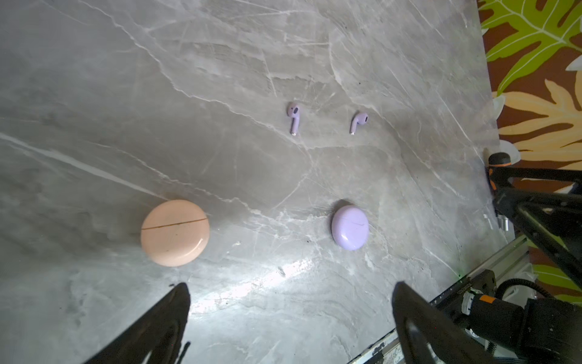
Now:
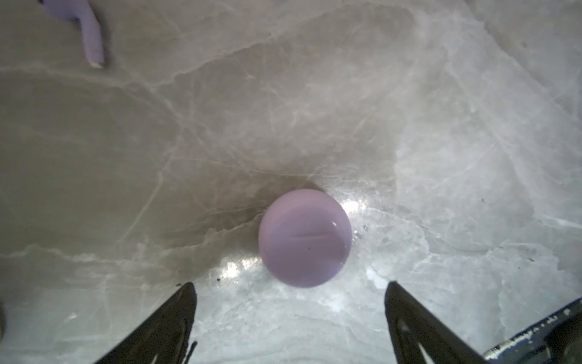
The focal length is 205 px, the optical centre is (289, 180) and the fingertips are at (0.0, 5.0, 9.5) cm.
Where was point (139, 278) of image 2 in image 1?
[275, 230]
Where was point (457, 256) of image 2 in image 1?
[397, 258]
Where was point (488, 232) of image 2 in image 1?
[408, 250]
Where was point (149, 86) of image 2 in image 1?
[305, 147]
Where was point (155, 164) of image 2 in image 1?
[298, 178]
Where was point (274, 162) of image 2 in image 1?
[339, 192]
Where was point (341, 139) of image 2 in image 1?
[363, 191]
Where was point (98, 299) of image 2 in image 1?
[253, 236]
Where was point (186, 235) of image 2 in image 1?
[300, 214]
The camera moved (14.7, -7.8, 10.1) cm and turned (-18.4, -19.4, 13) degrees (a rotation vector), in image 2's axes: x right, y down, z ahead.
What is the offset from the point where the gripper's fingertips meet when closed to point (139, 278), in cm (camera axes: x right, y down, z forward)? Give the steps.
In image 1: (275, 230)
Lens distortion: small
Corrected for the turn = (275, 230) rotated by (18.4, 19.4, -13) degrees = (350, 158)
Disparity in x = 350 - 139 = 211 px
Pixels from centre = 350 - 289 = 61 px
Depth = (focal length * move right - pixels from centre * move ahead) / disparity = (205 * 14.7 - 61 * 10.1) / 211 = (3013.5 - 616.1) / 211 = 2397.4 / 211 = 11.4 cm
Right of the camera: about -8.4 cm
Down from the camera: about 5.1 cm
Offset = (right, down, depth) - fingertips = (-8.4, 5.1, 11.4) - (0.0, 5.0, 9.5) = (-8.4, 0.1, 1.9) cm
If I closed now, would that point be between the fingertips? no
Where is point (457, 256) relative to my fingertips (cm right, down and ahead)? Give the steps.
In image 1: (397, 258)
Lens distortion: small
Corrected for the turn = (397, 258) rotated by (18.4, 19.4, -13) degrees = (511, 160)
Disparity in y = 160 - 256 = -96 px
Pixels from centre = 160 - 180 = -20 px
Depth = (focal length * move down - pixels from centre * move ahead) / disparity = (205 * (-7.8) - (-20) * 10.1) / (-96) = (-1599 - (-202)) / (-96) = -1397 / (-96) = 14.6 cm
Right of the camera: about 12.0 cm
Down from the camera: about 5.1 cm
Offset = (right, down, depth) - fingertips = (12.0, 5.1, 14.6) - (0.0, 5.0, 9.5) = (12.0, 0.1, 5.1) cm
If I closed now, would that point be between the fingertips? no
